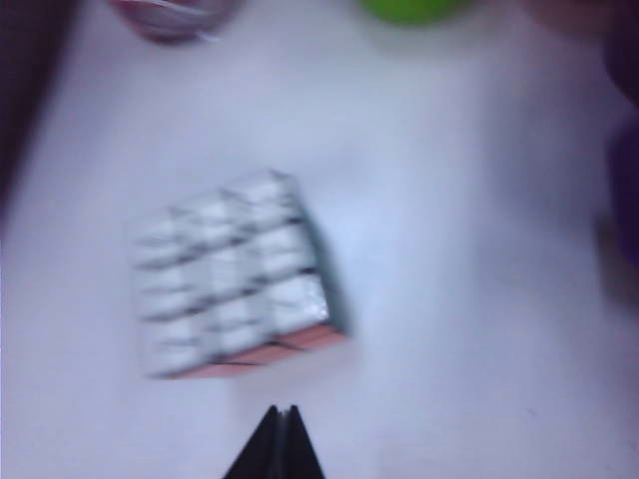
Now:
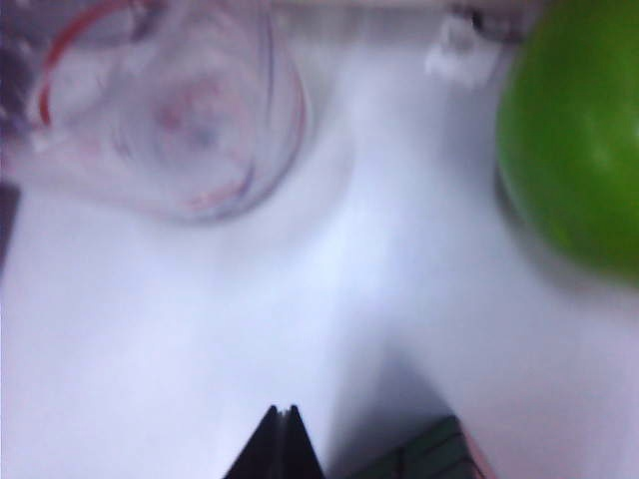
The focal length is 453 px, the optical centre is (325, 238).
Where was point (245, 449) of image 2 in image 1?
on the gripper
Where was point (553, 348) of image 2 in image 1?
[380, 80]
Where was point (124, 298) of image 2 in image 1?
[127, 95]
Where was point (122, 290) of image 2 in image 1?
[126, 91]
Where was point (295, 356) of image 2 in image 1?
[231, 109]
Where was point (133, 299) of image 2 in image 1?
[132, 95]
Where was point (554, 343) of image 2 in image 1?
[381, 77]
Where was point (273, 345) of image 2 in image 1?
[218, 106]
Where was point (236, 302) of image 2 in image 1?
[196, 87]
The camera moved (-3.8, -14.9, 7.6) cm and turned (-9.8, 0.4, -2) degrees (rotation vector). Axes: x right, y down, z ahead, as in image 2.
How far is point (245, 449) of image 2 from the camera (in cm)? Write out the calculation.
Match in image 1: it moves with the camera, so can't triangulate
Estimated depth ≈ 8.3 cm
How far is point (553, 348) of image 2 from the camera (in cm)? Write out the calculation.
Match in image 1: (380, 80)
Lens distortion: small
Without the rotation = (380, 80) rotated by (9.8, -0.4, 2) degrees = (388, -11)
Parallax in y = -11 − 348 = -359 px
Pixels from centre = -11 − 238 = -249 px
Depth = (focal length × move down − pixels from centre × move ahead) / parallax = (453 × (-14.9) − (-249) × 7.6) / (-359) = (-6749.7 − (-1892.4)) / (-359) = -4857.3 / (-359) = 13.5 cm
